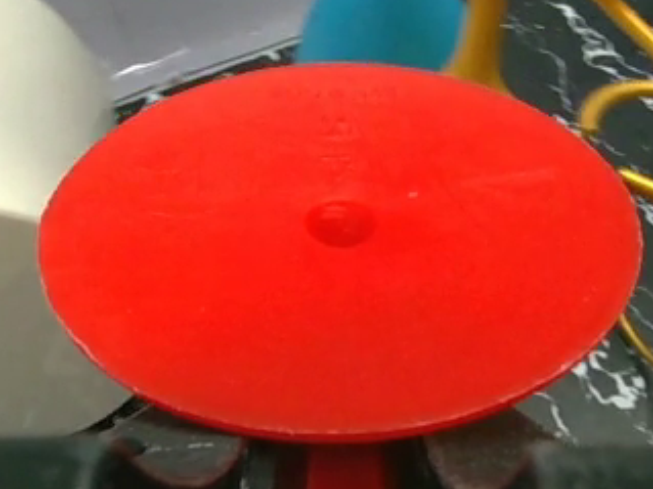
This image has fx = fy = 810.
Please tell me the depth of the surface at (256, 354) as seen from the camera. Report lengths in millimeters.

86 millimeters

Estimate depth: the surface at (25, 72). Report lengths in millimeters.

380 millimeters

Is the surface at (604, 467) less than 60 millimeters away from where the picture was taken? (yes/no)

yes

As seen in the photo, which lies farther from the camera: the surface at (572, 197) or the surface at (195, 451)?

the surface at (572, 197)

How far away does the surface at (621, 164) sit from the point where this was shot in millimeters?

560 millimeters

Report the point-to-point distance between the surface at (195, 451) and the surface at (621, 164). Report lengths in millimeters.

537 millimeters

